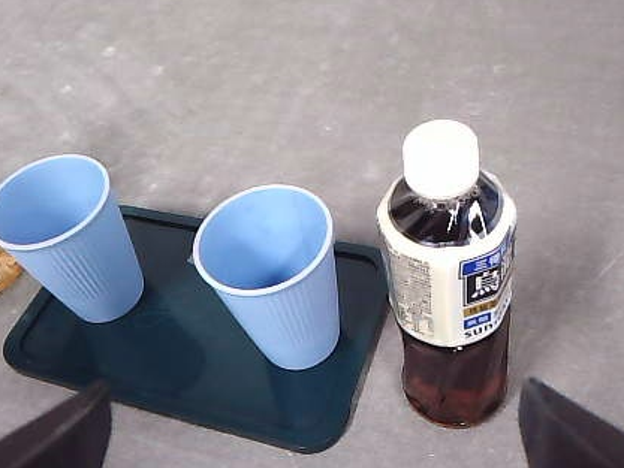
Operator: In which direction, rightward or leftward from the camera, would a sideways sweep of the cup bring it into contact with the cap at (440,150)?
Robot: rightward
Operator: To push the cup off the farther of the photo's left and right edges, which side of it do I poke, left or right?
Robot: left
Operator: If I poke the bottle at (446,214) on its right side, will it slide toward the centre of the photo?
Robot: yes
